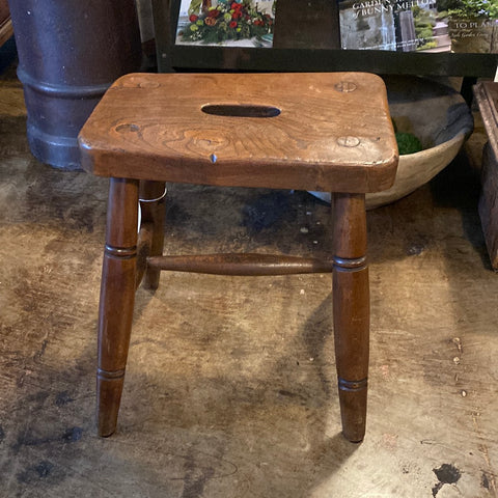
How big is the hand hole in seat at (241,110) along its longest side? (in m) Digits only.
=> 0.09
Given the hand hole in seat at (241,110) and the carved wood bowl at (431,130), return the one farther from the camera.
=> carved wood bowl
